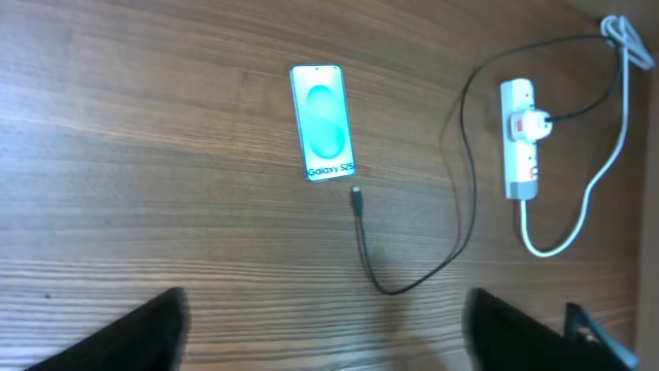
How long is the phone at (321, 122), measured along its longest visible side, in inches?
5.6 in

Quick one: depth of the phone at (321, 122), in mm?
421 mm

